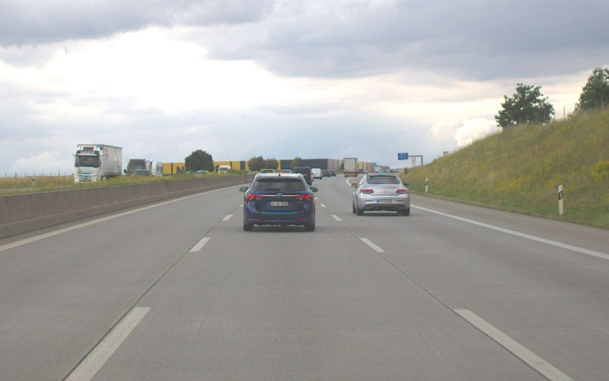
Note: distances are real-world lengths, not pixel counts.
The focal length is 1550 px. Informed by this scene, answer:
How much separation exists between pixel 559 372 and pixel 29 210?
1019 inches

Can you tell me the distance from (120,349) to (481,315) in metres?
4.52

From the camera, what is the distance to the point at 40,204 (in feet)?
124

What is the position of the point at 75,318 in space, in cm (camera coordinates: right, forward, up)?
(-229, 1553, -127)

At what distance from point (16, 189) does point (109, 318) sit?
70.1 feet

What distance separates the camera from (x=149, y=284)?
20.2m

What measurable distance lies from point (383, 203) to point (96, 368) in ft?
127

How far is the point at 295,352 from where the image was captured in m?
12.8

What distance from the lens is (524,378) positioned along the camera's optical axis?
11.3 meters

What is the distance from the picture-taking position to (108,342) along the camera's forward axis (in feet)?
43.9

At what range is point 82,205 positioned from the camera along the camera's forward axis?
149 ft

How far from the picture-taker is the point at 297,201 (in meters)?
36.2

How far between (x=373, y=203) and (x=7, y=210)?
19612 millimetres

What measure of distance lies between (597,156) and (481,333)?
214ft

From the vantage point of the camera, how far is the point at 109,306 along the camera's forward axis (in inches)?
665

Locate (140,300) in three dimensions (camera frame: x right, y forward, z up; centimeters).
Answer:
(-187, 1771, -125)

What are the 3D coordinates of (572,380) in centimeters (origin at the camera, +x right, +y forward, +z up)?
(193, 1124, -136)

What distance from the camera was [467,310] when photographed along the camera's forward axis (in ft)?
54.3
